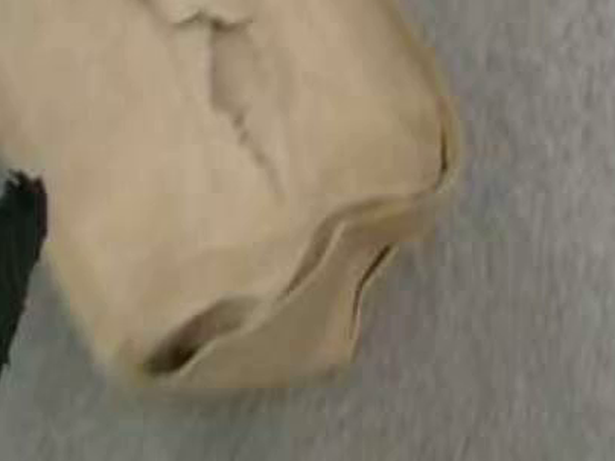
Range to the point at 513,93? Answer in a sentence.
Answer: The point at 513,93 has a depth from the camera of 250mm.
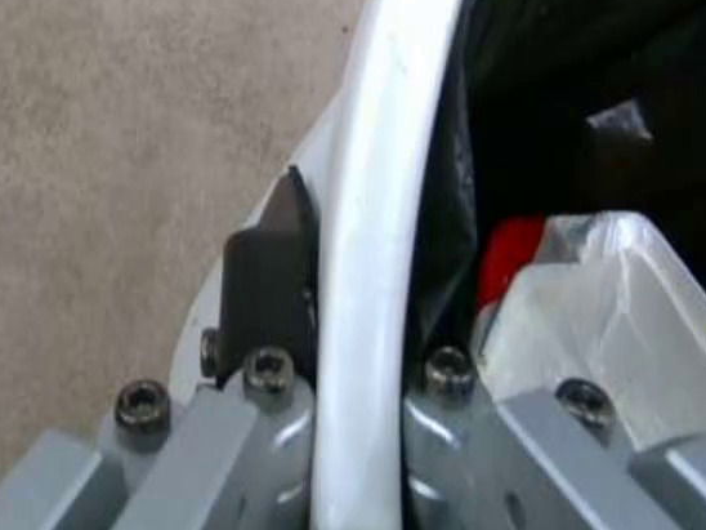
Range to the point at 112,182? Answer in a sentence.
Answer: The point at 112,182 has a depth from the camera of 463mm.
